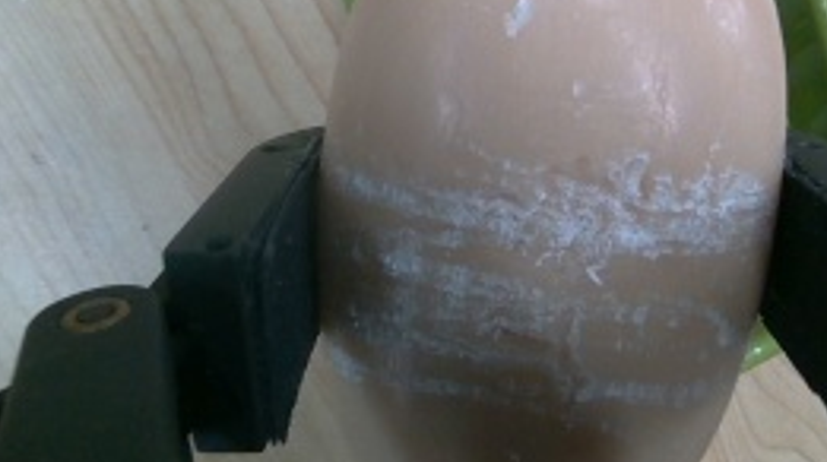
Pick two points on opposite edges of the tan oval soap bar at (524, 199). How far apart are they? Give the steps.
Physical span ≈ 5.5 cm
Opposite edges: (321, 179), (768, 224)
Apparent span = sqrt((768 - 321)^2 + (224 - 179)^2) = 449 px
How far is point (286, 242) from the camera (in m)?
0.076
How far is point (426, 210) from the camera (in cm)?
7.6
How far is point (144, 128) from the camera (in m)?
0.160
